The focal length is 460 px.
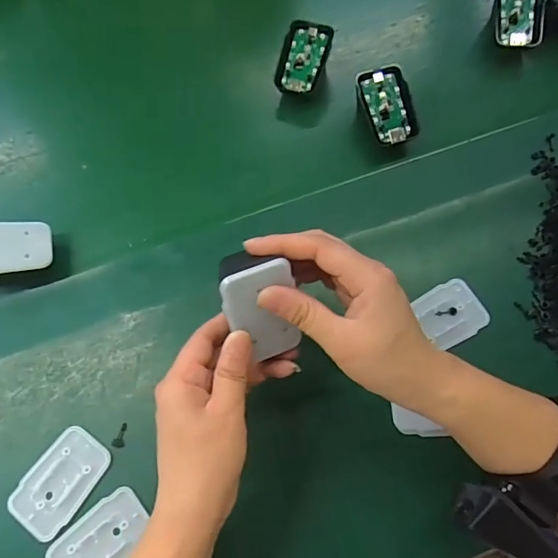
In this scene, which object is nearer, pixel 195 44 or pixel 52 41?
pixel 52 41

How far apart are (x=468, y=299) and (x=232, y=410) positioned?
0.213 meters

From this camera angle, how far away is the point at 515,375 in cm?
35.0

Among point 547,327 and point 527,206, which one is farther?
point 527,206

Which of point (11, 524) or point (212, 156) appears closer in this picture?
point (11, 524)

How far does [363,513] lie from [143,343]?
8.05 inches

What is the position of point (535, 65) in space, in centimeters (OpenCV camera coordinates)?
(25.3, -21.0, 45.2)

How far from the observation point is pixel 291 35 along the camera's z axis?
1.404ft

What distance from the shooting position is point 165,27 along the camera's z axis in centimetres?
70.1

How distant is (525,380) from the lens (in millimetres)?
349

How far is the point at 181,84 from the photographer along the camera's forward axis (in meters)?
0.744

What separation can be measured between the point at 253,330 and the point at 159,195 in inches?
23.26

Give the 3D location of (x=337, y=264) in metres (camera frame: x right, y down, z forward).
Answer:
(0.033, -0.008, 0.263)

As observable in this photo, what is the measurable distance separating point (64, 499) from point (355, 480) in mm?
205

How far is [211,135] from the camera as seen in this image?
0.784 meters

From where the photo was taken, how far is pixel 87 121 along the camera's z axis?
734mm

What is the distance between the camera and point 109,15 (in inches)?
26.12

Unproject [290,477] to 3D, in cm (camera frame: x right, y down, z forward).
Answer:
(0.8, 14.0, 32.3)

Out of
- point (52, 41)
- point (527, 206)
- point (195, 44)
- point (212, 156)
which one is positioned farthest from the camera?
point (212, 156)

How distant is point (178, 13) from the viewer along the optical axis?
2.287ft

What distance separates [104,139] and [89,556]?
2.071 ft

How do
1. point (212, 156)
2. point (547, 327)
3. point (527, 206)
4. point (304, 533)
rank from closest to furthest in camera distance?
point (304, 533)
point (547, 327)
point (527, 206)
point (212, 156)

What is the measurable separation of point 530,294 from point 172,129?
0.613 meters
